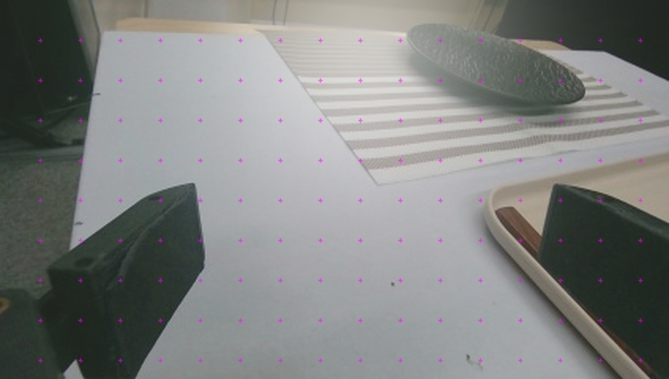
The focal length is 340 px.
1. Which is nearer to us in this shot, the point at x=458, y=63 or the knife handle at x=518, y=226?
The knife handle at x=518, y=226.
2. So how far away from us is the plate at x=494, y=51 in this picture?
45 centimetres.
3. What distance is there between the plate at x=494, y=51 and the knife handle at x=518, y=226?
34 centimetres.
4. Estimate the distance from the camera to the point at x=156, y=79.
27 centimetres.
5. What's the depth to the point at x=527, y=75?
42 centimetres.
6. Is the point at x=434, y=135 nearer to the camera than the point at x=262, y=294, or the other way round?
The point at x=262, y=294.
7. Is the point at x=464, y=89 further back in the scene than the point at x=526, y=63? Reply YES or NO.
NO.
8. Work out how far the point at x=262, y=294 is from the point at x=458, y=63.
36 centimetres.
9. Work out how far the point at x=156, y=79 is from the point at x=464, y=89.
30 centimetres.
